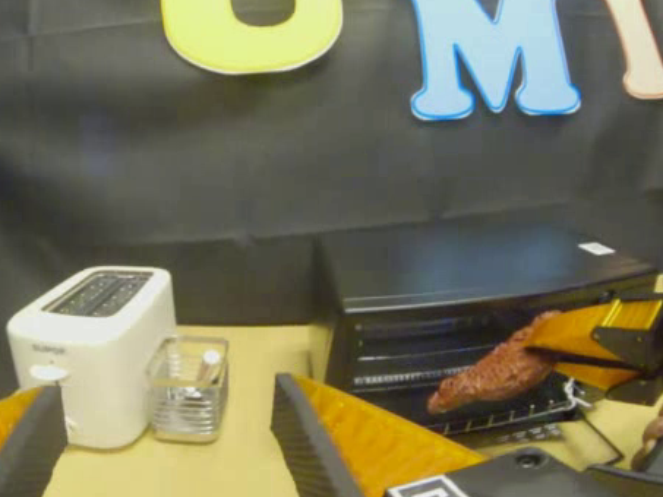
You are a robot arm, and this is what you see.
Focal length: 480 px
Question: What's the difference between how far pixel <32, 275> is and how far pixel <318, 481> is from the camera? Answer in m. Round it. Reply in plain English.
Answer: Pixel <32, 275> is farther by 0.62 metres.

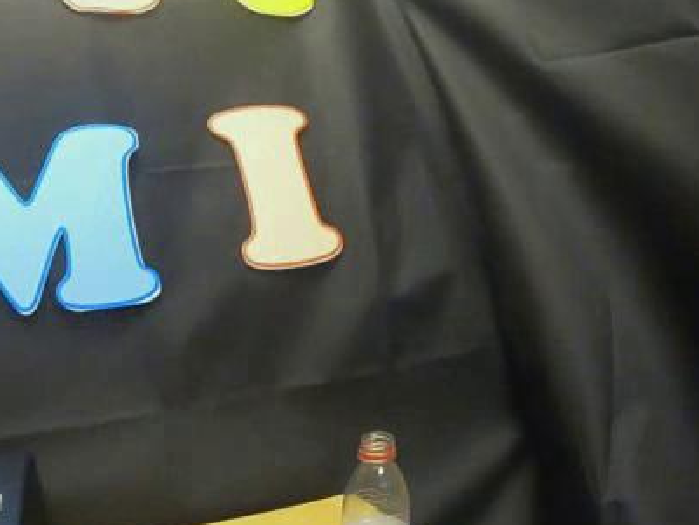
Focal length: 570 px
Question: What's the difference between how far pixel <443, 257> is and how far pixel <285, 415> is from the camera? Answer in m. Round it. Reply in plain English.
Answer: Pixel <443, 257> is farther by 0.18 metres.

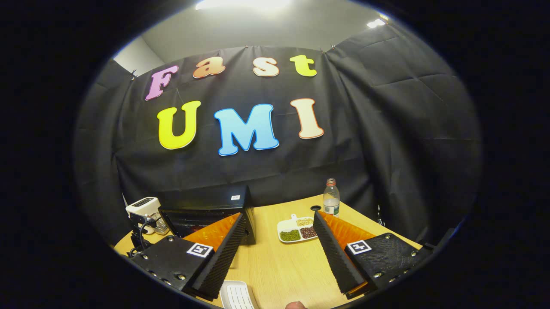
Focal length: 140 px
Question: What's the difference between how far pixel <348, 86> is and how far pixel <285, 240> is from the camera? Answer in m. Round it. Reply in plain English.
Answer: Pixel <348, 86> is farther by 0.37 metres.

